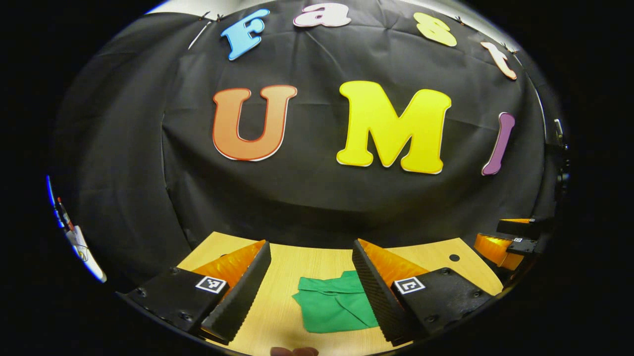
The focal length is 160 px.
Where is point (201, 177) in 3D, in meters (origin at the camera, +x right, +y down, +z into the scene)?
(-0.370, -0.011, 0.418)

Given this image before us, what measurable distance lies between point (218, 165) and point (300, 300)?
1.544ft

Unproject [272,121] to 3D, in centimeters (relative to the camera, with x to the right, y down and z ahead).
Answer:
(-11.1, -17.0, 36.8)

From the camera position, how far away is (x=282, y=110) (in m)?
0.359

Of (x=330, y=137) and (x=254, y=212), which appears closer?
(x=330, y=137)

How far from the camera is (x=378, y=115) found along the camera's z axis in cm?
34.9

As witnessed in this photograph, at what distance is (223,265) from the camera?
0.264 feet

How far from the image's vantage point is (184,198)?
1.462ft

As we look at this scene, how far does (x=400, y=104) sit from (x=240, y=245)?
0.688 m

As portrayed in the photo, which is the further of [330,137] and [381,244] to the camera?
[381,244]

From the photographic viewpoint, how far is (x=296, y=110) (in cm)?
35.7

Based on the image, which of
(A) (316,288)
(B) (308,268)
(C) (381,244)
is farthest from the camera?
(C) (381,244)

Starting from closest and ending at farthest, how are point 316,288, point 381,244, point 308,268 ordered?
point 316,288 < point 308,268 < point 381,244

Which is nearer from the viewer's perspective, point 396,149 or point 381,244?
point 396,149

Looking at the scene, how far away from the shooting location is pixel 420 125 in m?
0.350

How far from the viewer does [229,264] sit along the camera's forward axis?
8.4cm

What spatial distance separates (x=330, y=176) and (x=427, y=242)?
0.518 m

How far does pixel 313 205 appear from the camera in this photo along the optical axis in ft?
1.419

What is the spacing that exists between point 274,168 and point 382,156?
28.3cm

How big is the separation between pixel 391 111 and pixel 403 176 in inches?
8.15

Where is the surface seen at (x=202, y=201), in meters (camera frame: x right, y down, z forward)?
(-0.394, 0.082, 0.446)

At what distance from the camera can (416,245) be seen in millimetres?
494

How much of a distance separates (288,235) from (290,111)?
40.6 centimetres
